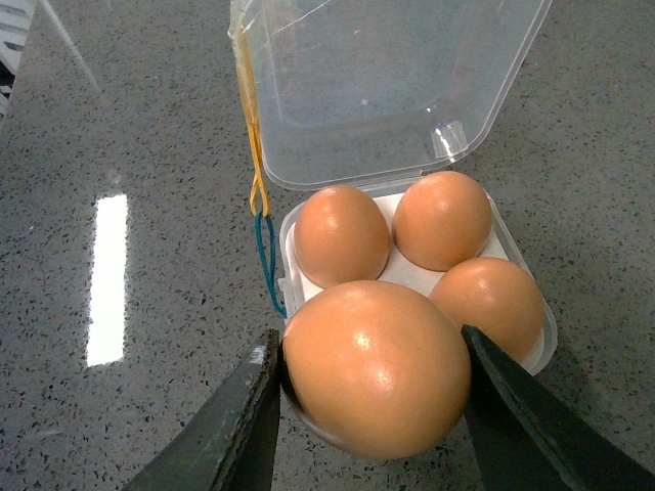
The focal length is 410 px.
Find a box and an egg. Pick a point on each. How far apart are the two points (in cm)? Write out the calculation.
Box: at (548, 343), depth ≈ 15.0 cm
Egg: at (378, 369), depth ≈ 8.1 cm
Offset across the image ≈ 7.2 cm
Depth offset = 15.0 - 8.1 = 6.9 cm
Total distance = √(offset across the image² + depth offset²) = √(7.2² + 6.9²) = 10.0 cm
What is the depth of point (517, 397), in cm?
7.3
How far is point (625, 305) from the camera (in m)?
0.200
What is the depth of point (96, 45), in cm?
33.3
